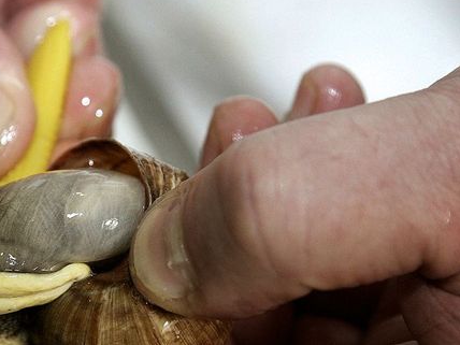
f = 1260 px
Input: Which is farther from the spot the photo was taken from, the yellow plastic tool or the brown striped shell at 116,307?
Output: yellow plastic tool
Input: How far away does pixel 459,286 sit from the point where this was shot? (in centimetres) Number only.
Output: 17.7
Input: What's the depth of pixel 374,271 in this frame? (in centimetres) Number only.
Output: 16.8
